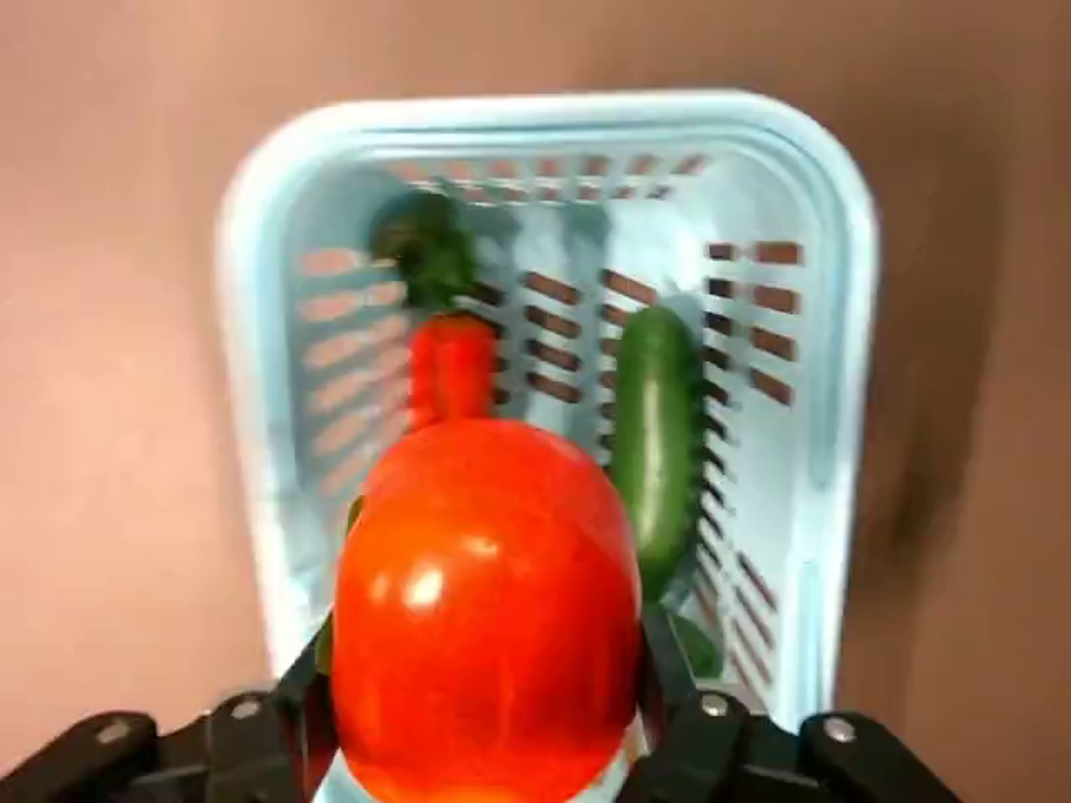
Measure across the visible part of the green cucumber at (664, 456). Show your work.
Physical size: about 4.8 cm
Edge pixels: (612, 453), (705, 460)
Apparent size = sqrt((705 - 612)^2 + (460 - 453)^2) = 93 px
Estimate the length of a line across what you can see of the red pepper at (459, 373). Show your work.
Physical size: about 4.1 cm
Edge pixels: (410, 373), (492, 373)
Apparent size = 492 - 410 = 82 px
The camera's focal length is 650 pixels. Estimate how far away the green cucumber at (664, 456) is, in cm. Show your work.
Distance from the camera = focal length * physical size / apparent size = 650 * 4.8 / 93 = 33.5 cm
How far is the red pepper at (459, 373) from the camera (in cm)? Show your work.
Distance from the camera = focal length * physical size / apparent size = 650 * 4.1 / 82 = 32.5 cm
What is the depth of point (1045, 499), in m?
0.37
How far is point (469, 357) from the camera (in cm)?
32.1
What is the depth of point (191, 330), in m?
0.36
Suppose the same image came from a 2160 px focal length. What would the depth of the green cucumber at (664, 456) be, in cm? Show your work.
Distance from the camera = focal length * physical size / apparent size = 2160 * 4.8 / 93 = 111.5 cm
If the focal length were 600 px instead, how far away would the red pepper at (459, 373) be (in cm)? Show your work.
Distance from the camera = focal length * physical size / apparent size = 600 * 4.1 / 82 = 30.0 cm
